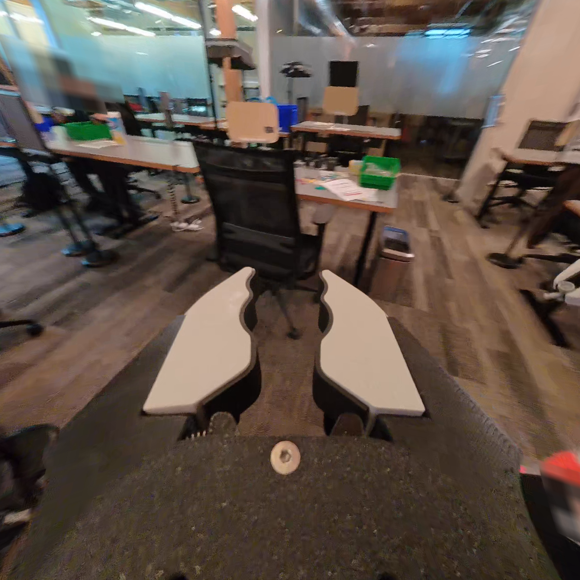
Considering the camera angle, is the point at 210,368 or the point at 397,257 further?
the point at 397,257

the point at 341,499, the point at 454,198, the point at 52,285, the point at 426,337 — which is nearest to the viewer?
the point at 341,499

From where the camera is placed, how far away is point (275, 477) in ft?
0.153

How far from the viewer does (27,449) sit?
0.951 m

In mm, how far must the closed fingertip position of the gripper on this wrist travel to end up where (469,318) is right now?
1983

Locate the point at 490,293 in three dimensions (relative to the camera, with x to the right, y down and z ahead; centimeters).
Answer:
(156.9, 2.5, 190.8)

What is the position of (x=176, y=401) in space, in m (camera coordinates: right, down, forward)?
(-0.029, 0.029, 0.063)

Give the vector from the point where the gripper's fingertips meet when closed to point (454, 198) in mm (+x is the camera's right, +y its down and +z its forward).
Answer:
(2423, -1343, 3447)

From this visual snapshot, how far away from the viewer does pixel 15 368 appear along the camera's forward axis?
48.80 inches

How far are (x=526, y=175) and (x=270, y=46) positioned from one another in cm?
440.0

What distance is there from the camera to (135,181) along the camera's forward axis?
362.6 cm

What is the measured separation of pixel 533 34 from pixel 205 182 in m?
5.157

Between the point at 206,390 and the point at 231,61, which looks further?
the point at 231,61

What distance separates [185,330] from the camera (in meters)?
0.085

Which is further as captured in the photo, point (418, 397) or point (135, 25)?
point (135, 25)

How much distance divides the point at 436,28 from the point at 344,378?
18.097ft

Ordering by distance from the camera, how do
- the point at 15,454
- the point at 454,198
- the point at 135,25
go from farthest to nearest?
the point at 135,25 > the point at 454,198 > the point at 15,454

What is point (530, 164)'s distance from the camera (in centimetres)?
234.8

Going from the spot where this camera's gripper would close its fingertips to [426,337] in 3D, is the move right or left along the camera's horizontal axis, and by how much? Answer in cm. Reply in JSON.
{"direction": "right", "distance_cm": 85.7}

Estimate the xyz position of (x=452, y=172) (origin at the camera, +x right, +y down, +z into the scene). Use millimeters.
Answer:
(2974, -2151, 4449)

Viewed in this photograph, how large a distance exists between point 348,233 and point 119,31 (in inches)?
223.52

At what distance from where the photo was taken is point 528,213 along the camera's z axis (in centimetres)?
326.7

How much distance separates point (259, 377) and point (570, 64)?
19.325 ft

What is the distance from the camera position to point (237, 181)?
0.998 meters

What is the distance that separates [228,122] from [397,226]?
6.735 feet

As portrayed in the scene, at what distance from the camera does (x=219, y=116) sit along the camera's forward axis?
426.6 centimetres

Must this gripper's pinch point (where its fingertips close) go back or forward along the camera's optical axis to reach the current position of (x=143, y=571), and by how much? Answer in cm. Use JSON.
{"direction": "back", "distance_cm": 10.7}
